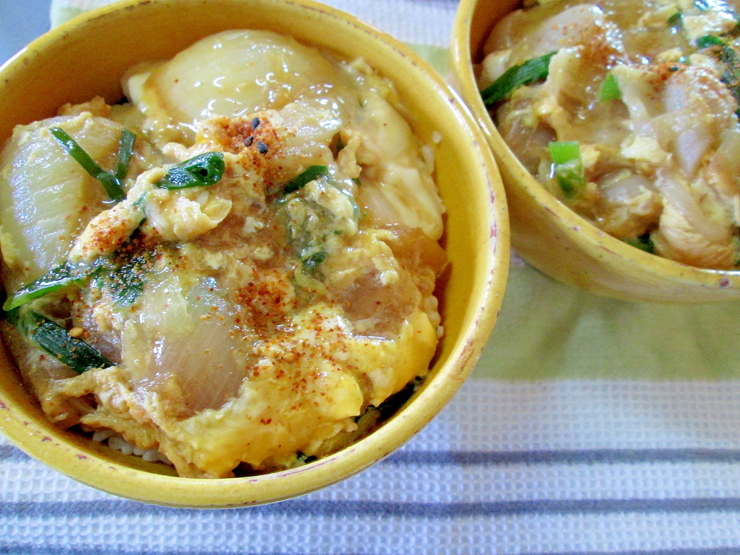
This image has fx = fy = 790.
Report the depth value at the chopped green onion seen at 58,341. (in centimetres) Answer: approx. 20.9 cm
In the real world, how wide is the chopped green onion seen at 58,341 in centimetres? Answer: approx. 0.8 cm
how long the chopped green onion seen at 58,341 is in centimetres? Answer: approx. 3.0 cm
